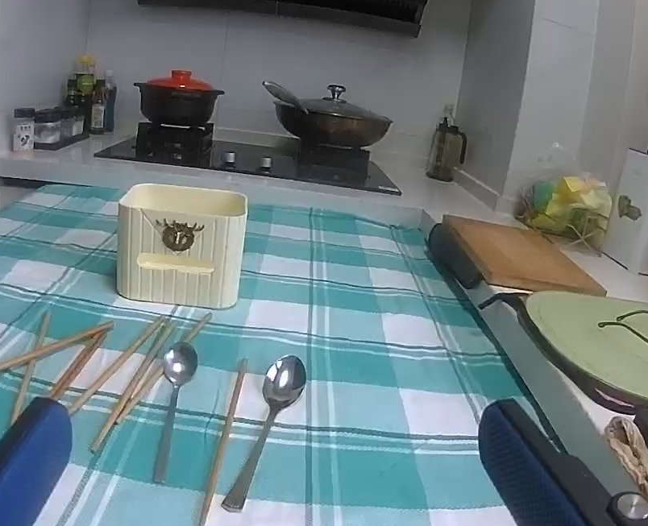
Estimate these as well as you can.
depth check: point (209, 61) beyond point (504, 297)? Yes or no?
Answer: yes
What's the camera depth reading for point (364, 296)? No need to be exact. Don't use digits.
Answer: seventy-three centimetres
Of point (158, 300) and point (27, 125), which lies nearer to the camera?
Answer: point (158, 300)
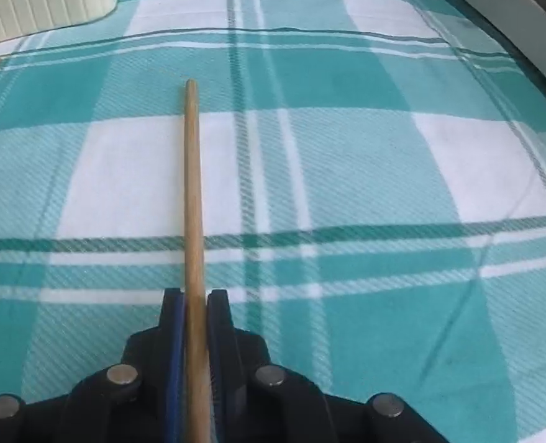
depth check: point (10, 243) beyond point (158, 102)? Yes or no?
Answer: no
What's the camera depth reading for point (203, 131)? No need to be exact. Don't use digits.
Answer: eighteen centimetres
Of point (23, 76) and point (409, 320), which lies nearer to the camera?
Answer: point (409, 320)
